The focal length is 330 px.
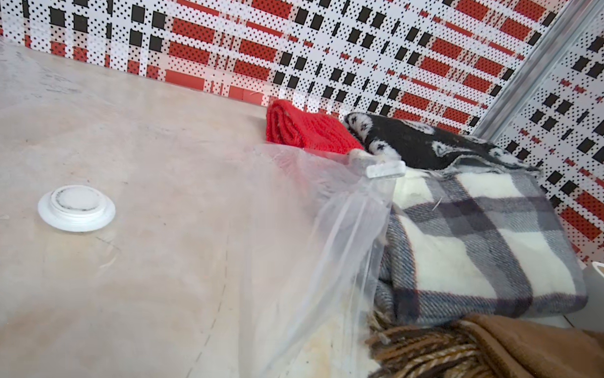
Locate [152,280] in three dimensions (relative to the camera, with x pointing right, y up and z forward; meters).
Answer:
(-0.113, -0.064, 0.228)

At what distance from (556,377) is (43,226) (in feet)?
1.28

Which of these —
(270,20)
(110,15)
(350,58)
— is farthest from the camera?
(350,58)

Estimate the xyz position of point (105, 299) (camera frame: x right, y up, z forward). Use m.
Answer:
(-0.134, -0.070, 0.201)

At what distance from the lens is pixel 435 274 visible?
314 millimetres

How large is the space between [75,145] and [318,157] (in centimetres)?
27.0

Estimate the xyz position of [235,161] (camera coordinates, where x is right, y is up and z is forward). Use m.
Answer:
(-0.086, 0.031, 0.413)

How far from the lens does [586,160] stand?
2.399 feet

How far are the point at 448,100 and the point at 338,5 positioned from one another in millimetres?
347

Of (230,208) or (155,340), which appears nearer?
(155,340)

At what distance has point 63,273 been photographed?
20.0 centimetres

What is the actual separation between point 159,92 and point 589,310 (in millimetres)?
607

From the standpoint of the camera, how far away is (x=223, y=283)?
25.7 centimetres

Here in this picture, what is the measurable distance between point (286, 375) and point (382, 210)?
0.18 meters

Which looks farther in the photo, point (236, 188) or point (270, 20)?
point (270, 20)

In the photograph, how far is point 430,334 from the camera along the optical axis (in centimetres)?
28.1

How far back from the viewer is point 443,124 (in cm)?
84.9

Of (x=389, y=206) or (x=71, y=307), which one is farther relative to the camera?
(x=389, y=206)

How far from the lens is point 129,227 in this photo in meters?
0.26

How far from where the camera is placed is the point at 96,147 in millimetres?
320

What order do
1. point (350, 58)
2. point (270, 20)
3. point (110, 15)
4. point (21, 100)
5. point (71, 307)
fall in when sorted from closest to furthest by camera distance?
point (71, 307), point (21, 100), point (110, 15), point (270, 20), point (350, 58)

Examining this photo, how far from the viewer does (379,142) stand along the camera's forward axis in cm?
52.0

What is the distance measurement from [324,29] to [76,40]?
412mm
